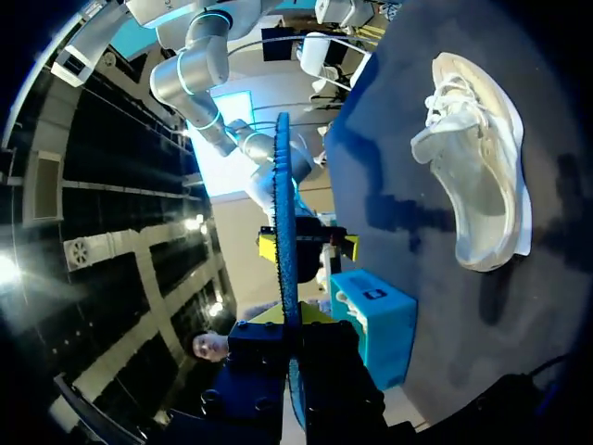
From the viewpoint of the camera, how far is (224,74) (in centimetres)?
31.9

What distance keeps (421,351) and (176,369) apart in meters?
5.33

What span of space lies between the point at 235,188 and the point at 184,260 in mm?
3693

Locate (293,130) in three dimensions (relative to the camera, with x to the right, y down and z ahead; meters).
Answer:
(-0.019, -1.137, 2.110)

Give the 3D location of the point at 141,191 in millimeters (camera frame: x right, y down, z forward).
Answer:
(-3421, -792, 3331)

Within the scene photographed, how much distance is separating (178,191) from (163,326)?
3.50 m

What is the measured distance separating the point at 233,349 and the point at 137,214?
15.161 ft

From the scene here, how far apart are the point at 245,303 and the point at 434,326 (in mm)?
2665

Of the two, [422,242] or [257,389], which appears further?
[422,242]

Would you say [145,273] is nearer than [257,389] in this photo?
No

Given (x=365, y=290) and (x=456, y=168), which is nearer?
(x=456, y=168)

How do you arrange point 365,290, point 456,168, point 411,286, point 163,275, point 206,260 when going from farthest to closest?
point 206,260 > point 163,275 > point 365,290 > point 411,286 > point 456,168

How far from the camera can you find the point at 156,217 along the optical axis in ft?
12.37

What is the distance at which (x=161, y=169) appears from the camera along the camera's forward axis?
396.2cm

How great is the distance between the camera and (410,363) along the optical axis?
1.225ft

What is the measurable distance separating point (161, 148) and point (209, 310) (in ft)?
16.07

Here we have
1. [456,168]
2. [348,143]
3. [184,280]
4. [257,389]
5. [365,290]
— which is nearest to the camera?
[257,389]

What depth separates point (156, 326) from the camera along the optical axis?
3126 millimetres

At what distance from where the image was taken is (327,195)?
2.41 metres

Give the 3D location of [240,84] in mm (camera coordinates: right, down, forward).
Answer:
(-684, -1786, 1921)

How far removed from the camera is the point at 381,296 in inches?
17.78

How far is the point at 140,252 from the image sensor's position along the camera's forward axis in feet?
10.51

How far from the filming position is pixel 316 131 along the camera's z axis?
212.7 cm
